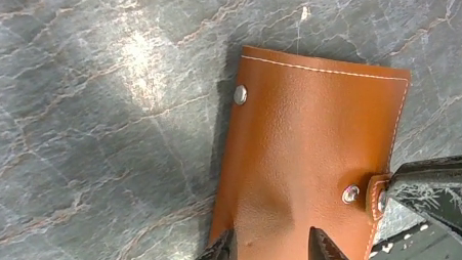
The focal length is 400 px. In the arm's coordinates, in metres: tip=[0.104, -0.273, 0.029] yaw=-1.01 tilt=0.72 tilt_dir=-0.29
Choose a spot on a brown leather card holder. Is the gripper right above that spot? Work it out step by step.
Brown leather card holder: pixel (315, 121)
Going straight down, the gripper lands at: (259, 232)
Error right in the picture: about 0.022 m
Error up in the picture: about 0.041 m
Picture right, in the arm's axes = (cos(yaw), sin(yaw)) = (cos(-1.01), sin(-1.01)) = (0.532, -0.847)
Picture up, in the arm's axes = (-sin(yaw), cos(yaw)) = (0.847, 0.532)
Move = error right * picture right + error up * picture up = 0.022 * (0.532, -0.847) + 0.041 * (0.847, 0.532) = (0.046, 0.003) m
Target = tip + move = (0.104, -0.273) + (0.046, 0.003) = (0.150, -0.270) m
Distance to move = sqrt(0.046^2 + 0.003^2) = 0.046 m
Lined up (within 0.02 m)? 0.046 >= 0.02, so no
